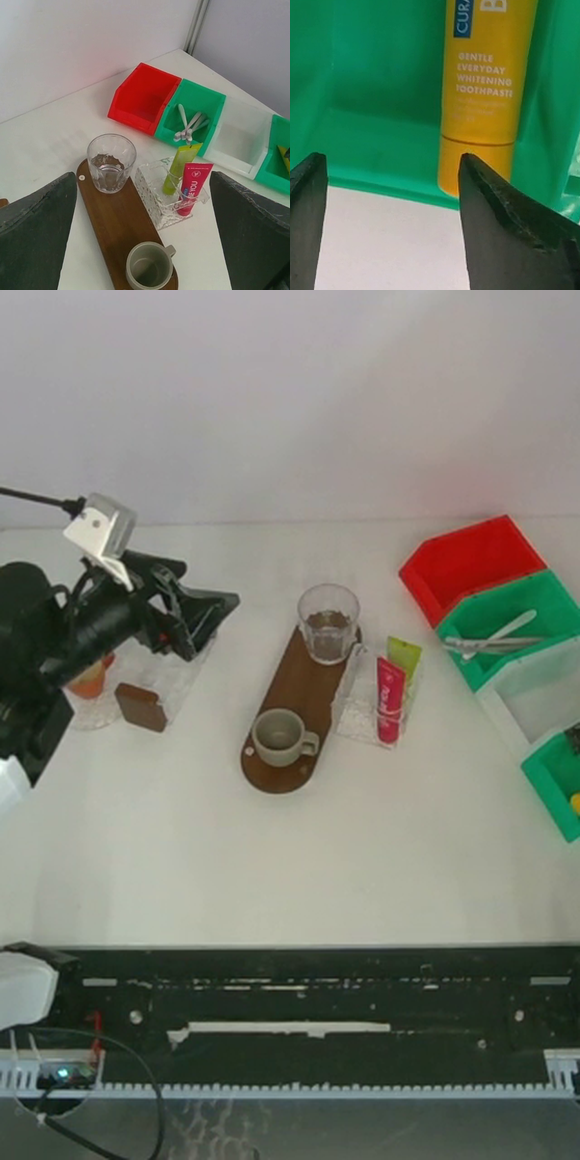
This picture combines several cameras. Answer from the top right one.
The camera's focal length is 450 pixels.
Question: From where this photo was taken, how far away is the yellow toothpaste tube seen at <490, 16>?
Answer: about 15.8 cm

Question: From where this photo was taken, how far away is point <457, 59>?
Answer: about 16.5 cm

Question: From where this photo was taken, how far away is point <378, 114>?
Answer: about 22.6 cm

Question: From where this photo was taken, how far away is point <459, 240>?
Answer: about 26.3 cm

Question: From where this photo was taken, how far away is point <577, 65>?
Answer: about 13.9 cm

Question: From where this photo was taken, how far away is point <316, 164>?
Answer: about 12.8 cm

